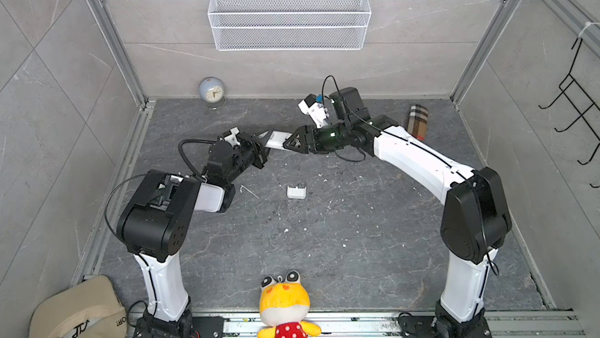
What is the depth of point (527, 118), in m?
0.943
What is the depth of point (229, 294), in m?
0.807
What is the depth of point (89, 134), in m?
0.954
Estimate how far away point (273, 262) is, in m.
0.857
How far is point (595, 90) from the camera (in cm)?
72.8
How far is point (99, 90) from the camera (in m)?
1.014
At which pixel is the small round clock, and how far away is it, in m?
(211, 90), 1.161 m
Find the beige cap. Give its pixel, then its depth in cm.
(78, 331), 75.2 cm
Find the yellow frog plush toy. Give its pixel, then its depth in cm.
(284, 300), 72.7 cm
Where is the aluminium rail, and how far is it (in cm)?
(361, 335), 76.3 cm
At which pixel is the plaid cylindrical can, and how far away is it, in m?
(418, 114), 1.142 m
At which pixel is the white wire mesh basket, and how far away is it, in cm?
(240, 23), 90.0 cm
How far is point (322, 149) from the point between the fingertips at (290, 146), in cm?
10.2
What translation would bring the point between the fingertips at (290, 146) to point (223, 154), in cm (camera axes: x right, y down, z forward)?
-15.5, 1.1, -10.5
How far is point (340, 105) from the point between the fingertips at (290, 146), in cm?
19.5
